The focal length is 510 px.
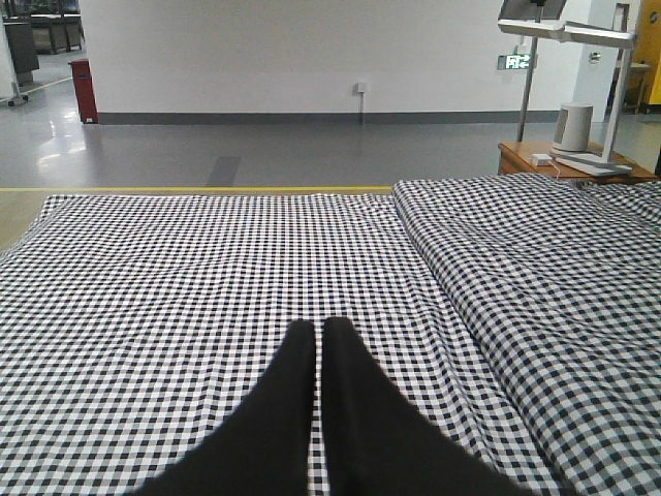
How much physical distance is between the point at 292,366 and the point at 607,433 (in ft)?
2.106

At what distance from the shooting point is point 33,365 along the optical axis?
836 mm

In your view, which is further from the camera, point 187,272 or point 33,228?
point 33,228

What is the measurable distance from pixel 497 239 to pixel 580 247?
0.161 metres

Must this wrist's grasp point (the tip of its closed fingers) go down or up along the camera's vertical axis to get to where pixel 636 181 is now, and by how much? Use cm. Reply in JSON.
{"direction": "up", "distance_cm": 18.6}

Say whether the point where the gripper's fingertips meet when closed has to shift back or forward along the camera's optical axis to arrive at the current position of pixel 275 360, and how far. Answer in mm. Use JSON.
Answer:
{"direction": "back", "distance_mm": 27}

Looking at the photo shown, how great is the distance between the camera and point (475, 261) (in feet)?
3.299

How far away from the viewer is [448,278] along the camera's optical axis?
3.333ft

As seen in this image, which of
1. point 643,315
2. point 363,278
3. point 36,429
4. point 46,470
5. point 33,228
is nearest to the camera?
point 46,470

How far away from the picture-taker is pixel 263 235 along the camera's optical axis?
1.301 metres

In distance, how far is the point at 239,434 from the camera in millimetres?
73

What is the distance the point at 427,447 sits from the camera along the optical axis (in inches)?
2.70

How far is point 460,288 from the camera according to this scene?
3.152 ft

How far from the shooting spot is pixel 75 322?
0.948 m

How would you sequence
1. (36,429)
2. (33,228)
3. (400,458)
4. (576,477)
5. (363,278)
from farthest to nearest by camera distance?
1. (33,228)
2. (363,278)
3. (36,429)
4. (576,477)
5. (400,458)

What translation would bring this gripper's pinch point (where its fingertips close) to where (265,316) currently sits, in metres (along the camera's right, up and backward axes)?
(-0.099, -0.137, -0.837)

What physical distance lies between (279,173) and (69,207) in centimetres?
212.4

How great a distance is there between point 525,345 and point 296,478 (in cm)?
77.1

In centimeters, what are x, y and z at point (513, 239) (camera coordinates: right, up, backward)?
(42.2, -2.6, -111.2)

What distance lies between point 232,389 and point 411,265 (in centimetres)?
51.8

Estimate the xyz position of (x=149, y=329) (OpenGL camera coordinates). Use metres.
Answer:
(-0.303, -0.182, -0.921)

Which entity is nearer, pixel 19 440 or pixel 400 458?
pixel 400 458

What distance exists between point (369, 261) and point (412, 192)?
0.349 m

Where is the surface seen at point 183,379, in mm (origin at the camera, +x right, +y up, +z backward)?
(-209, -236, -795)

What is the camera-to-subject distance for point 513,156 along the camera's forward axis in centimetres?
201.7

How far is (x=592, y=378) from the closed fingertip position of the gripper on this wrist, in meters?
0.674

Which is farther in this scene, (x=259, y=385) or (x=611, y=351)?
(x=611, y=351)
